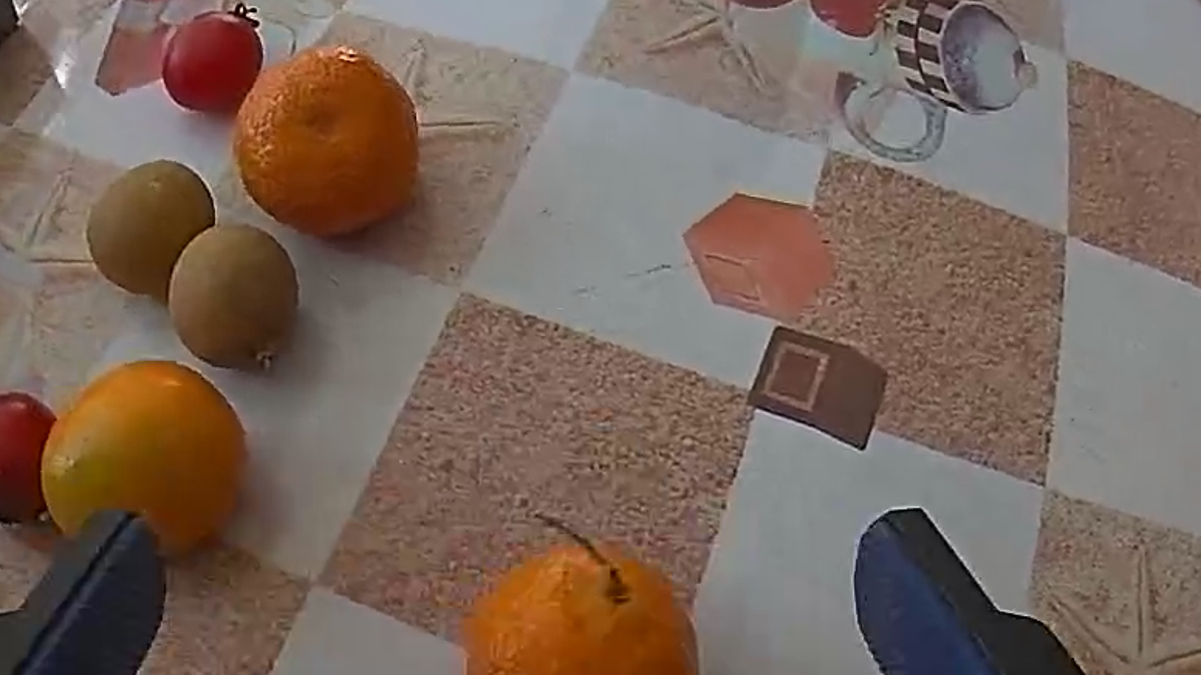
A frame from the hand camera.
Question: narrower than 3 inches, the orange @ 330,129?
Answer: yes

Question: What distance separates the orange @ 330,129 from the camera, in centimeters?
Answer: Roughly 17.8 centimeters from the viewpoint.

